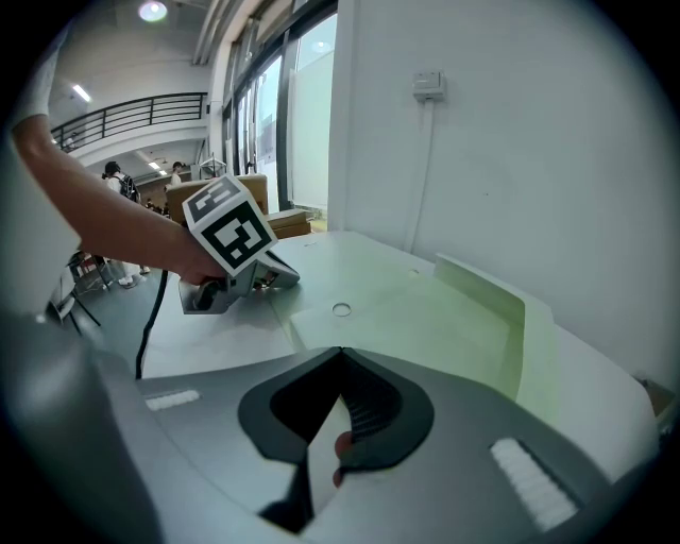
Prompt: Guess how far pixel 387,261 is from the lens. Give it in m.
Response: In camera coordinates, pixel 387,261 has a depth of 0.402 m.

Prompt: Please tell me the depth of pixel 386,122 as seen from the camera. Give it in m.
Response: The estimated depth of pixel 386,122 from the camera is 0.391 m.

Prompt: depth of pixel 468,214
Give it in m.
Response: Pixel 468,214 is at a depth of 0.343 m.

Prompt: How much distance separates the camera from pixel 340,188? Give it in m.
Response: Judging by eye, pixel 340,188 is 0.586 m from the camera.

Prompt: Farther one, pixel 417,155 or pixel 395,244?
Response: Between pixel 395,244 and pixel 417,155, the one that lies farther from the camera is pixel 395,244.

Prompt: distance between pixel 386,122 and pixel 302,199? Give it in m.
Response: The distance from pixel 386,122 to pixel 302,199 is 1.108 m.

Prompt: How far back from the lens is pixel 302,199? Give it in m.
Response: In camera coordinates, pixel 302,199 has a depth of 1.365 m.

